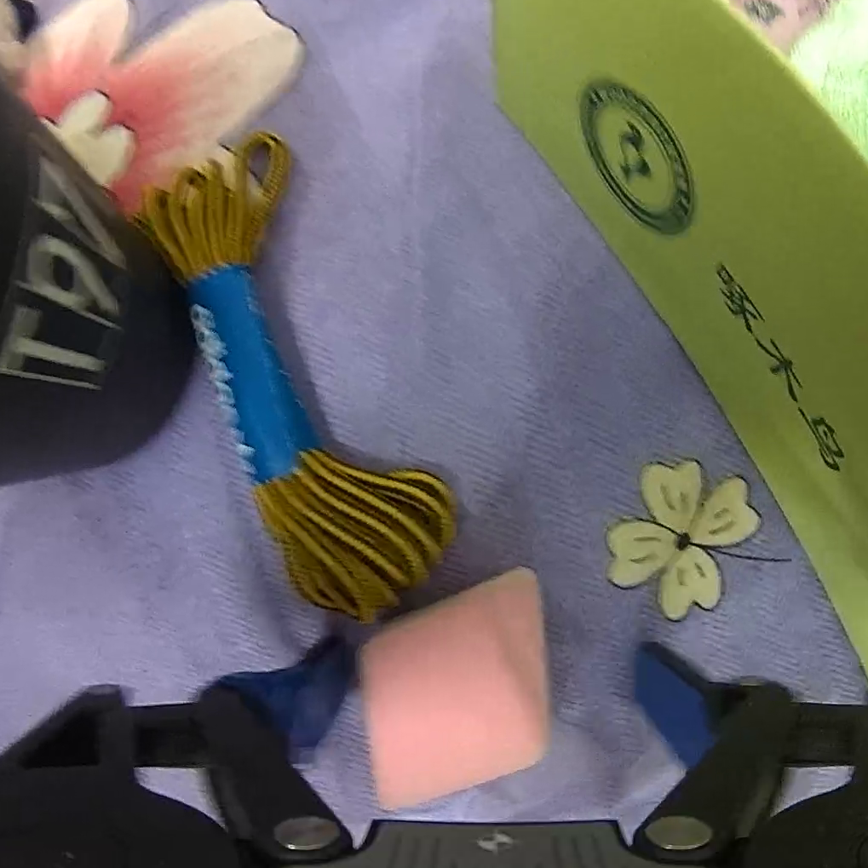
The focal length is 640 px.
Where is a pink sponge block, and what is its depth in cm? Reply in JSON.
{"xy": [456, 677], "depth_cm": 12.3}
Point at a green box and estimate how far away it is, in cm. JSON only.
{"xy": [849, 366], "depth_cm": 7.8}
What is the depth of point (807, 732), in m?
0.077
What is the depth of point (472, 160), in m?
0.123
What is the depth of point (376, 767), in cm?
12.2
